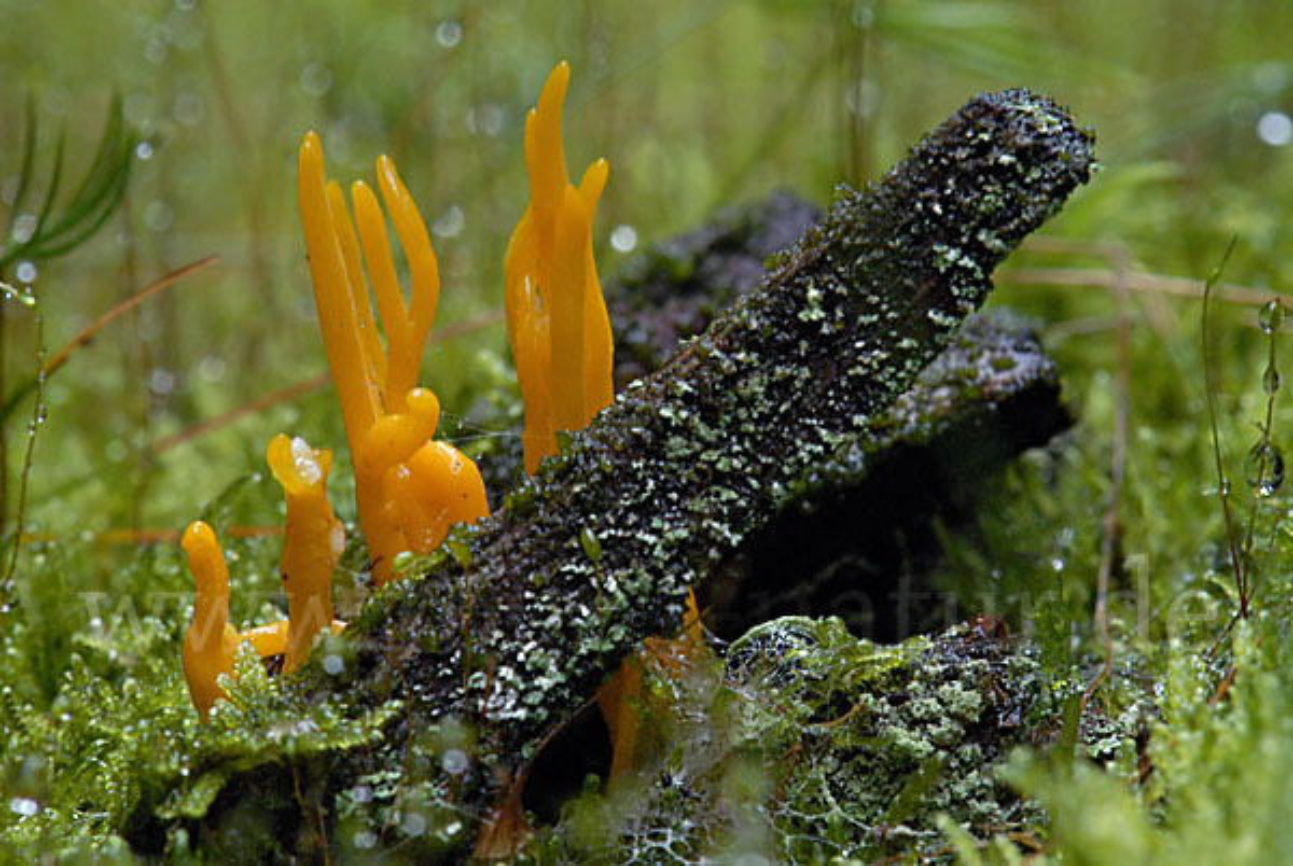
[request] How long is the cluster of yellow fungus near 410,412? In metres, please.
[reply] 0.057 m.
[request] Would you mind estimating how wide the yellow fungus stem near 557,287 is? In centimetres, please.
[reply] 0.7 cm.
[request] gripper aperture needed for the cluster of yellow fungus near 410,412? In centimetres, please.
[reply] 3.5 cm.
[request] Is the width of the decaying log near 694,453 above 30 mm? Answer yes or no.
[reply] No.
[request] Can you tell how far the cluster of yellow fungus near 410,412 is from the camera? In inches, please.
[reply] 5.3 in.
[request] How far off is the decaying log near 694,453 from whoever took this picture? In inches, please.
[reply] 5.3 in.
